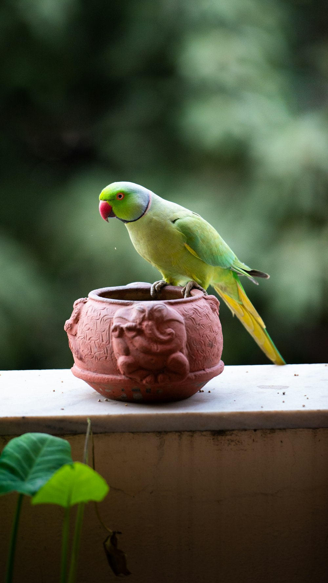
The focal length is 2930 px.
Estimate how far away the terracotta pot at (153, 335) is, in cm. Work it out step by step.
Edges: (68, 342), (222, 342)
Actual size ≈ 18.8 cm
Size in the image = 222 − 68 = 154 px
Depth = focal length × actual size / size in the image = 2930 × 18.8 / 154 = 357.7 cm
